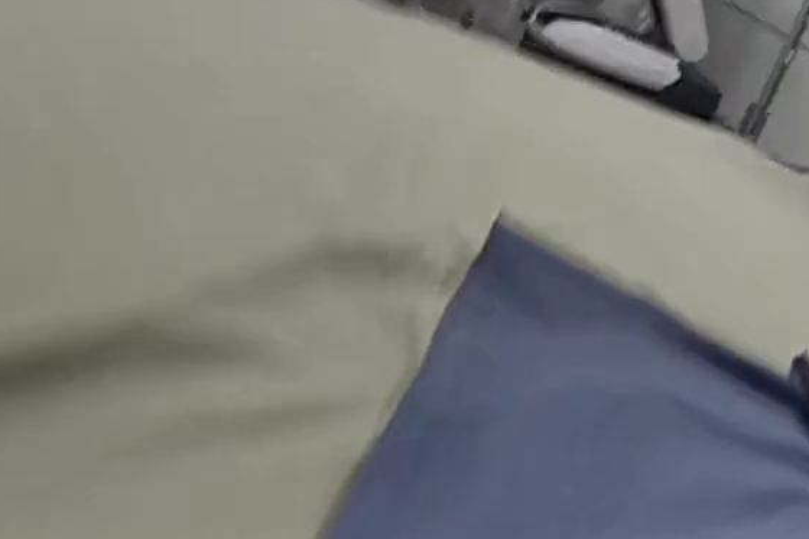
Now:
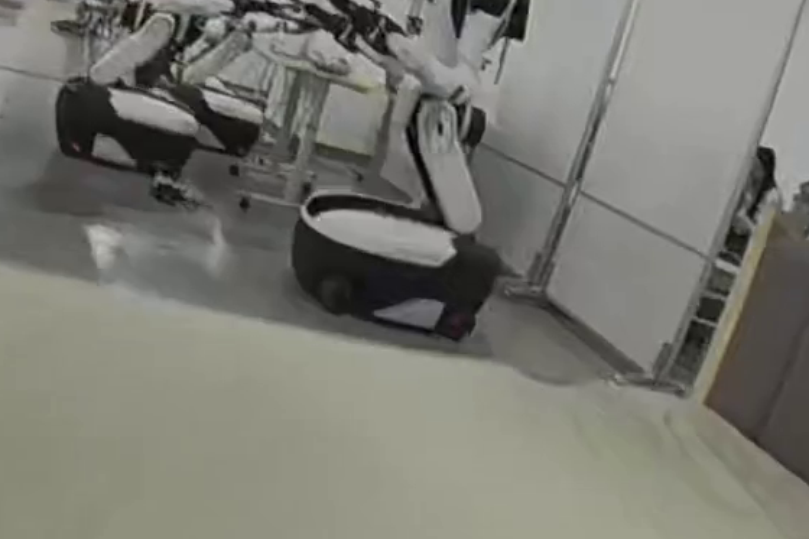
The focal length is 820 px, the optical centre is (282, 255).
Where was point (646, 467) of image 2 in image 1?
out of view
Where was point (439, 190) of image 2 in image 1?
[669, 13]
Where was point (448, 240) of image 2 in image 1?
[673, 64]
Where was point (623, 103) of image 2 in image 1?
out of view
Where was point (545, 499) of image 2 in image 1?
[790, 234]
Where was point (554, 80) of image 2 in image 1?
out of view
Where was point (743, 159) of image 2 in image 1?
out of view
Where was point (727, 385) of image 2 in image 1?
out of view
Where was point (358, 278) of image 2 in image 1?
hidden
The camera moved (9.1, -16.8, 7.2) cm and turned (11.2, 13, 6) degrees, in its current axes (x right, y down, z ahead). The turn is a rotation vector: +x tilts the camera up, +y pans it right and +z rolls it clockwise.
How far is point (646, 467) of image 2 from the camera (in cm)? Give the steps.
Same point in image 1: out of view, so can't triangulate
Depth ~ 99.2 cm
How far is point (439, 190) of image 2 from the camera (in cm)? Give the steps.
Same point in image 1: (669, 13)
Lens distortion: too large to triangulate
Depth ~ 284.4 cm
